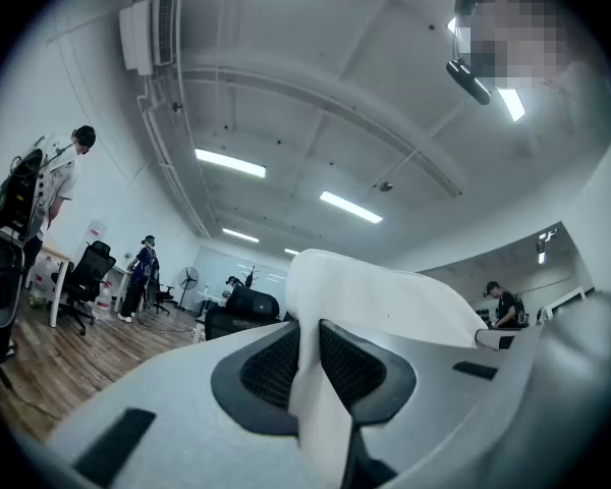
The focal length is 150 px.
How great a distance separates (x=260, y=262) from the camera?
5.498 m

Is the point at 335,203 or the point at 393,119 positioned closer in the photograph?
the point at 393,119

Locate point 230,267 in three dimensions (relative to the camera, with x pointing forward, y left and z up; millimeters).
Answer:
(5073, 2633, -810)

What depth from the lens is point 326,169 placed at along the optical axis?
2870 mm

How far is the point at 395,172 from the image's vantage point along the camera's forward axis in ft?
8.097

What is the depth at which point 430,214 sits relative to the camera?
284.8cm

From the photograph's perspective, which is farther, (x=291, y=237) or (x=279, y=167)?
(x=291, y=237)

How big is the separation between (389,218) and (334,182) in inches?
69.30

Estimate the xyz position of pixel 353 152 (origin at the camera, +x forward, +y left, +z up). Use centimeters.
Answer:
(236.9, -83.7, 159.4)

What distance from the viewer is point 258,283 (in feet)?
17.058

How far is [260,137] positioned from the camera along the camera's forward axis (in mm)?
2398

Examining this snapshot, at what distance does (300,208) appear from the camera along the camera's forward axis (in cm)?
420.5

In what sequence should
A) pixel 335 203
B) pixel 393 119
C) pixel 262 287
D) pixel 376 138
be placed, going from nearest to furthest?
pixel 393 119 < pixel 376 138 < pixel 335 203 < pixel 262 287

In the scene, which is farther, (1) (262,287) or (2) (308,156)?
(1) (262,287)

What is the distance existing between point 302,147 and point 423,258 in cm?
332.5

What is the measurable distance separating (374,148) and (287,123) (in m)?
1.473

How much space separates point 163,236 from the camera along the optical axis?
10.265 feet

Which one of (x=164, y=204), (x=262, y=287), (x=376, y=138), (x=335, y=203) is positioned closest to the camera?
(x=376, y=138)

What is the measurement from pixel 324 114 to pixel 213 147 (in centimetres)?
238.3

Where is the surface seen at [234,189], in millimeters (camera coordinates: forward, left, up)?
(3916, 1959, 1516)

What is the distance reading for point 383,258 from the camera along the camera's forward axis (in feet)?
13.067

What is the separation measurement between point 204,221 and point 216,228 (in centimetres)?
64.6

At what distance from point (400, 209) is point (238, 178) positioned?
157.22 inches
